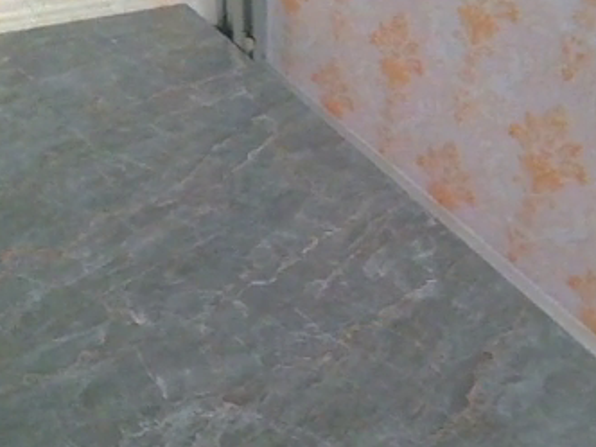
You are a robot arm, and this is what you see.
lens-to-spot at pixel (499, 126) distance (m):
0.41
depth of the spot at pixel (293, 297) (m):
0.34
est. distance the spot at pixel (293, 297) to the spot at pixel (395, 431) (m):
0.09
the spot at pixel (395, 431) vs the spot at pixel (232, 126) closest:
spot at pixel (395, 431)
